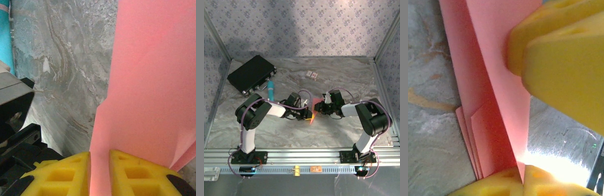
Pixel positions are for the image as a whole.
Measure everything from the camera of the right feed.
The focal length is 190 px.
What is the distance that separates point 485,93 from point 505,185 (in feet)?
0.11

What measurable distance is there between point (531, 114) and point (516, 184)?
0.05m

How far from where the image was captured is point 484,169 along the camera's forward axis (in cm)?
7.8

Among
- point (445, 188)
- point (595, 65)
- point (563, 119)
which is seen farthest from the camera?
point (563, 119)

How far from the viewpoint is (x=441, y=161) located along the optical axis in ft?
0.21

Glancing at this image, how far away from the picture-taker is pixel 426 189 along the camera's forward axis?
0.06 meters

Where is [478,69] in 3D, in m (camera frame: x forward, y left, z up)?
(0.064, 0.009, 0.009)

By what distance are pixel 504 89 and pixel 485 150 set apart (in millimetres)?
25

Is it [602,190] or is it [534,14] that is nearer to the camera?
[534,14]

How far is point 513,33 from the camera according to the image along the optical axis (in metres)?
0.07

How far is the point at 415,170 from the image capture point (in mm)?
57

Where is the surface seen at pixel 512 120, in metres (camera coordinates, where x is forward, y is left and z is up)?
(0.078, -0.003, -0.009)

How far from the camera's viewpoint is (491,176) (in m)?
0.08

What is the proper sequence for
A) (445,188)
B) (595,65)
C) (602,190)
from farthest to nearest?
(602,190)
(445,188)
(595,65)

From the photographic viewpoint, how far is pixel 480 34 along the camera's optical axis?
61 millimetres

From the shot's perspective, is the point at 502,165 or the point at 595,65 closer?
the point at 595,65

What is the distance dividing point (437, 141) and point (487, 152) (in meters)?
0.02

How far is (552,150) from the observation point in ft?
0.47

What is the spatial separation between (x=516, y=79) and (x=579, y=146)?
6.47 inches

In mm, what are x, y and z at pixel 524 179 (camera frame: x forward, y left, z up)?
(72, -7, -31)

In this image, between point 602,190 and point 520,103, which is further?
point 602,190

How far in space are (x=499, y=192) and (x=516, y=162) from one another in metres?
0.02

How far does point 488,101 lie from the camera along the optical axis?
69 mm
